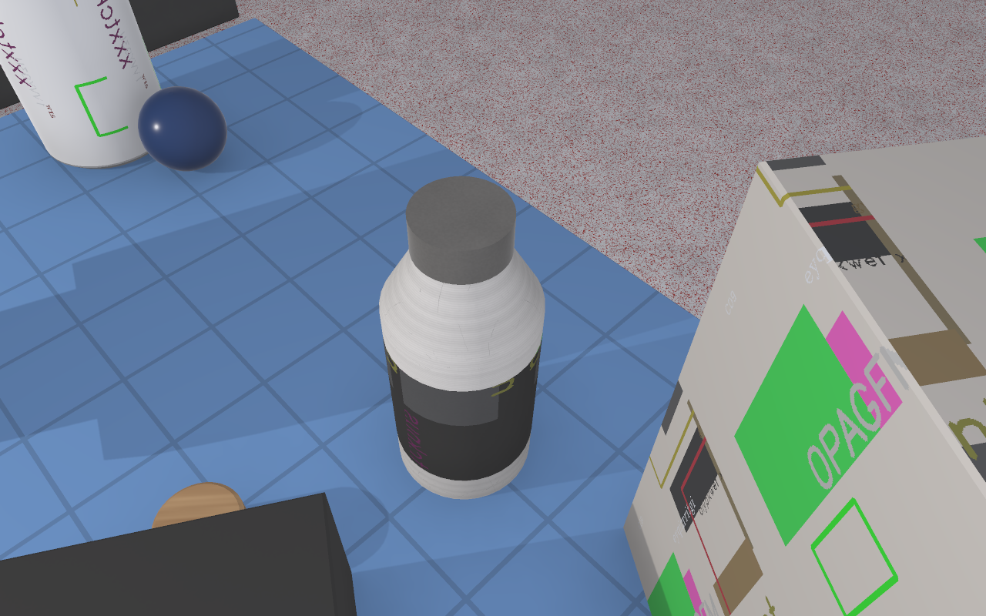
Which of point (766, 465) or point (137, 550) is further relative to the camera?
point (137, 550)

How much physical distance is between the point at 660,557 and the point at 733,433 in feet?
0.263

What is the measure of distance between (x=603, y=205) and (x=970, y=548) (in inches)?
55.09

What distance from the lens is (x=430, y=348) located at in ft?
0.689

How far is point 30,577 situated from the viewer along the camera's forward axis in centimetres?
19.1

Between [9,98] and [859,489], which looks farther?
[9,98]

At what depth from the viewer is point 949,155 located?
14.3 cm

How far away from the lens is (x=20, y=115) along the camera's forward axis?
0.422 m

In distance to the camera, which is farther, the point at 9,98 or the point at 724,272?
the point at 9,98

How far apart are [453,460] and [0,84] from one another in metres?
1.798

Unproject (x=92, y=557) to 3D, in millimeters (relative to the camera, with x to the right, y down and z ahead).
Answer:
(-106, 66, 195)

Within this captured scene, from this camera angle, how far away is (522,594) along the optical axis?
0.829 ft

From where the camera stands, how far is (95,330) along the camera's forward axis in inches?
12.70

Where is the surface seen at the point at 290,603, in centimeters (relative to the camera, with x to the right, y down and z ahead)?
(-5.2, 7.6, 18.8)

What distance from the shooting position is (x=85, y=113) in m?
0.364

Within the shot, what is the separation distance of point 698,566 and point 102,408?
23.6 centimetres

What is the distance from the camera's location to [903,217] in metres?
0.131

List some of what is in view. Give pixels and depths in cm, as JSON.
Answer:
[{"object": "bottle", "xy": [462, 339], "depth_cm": 20.8}]
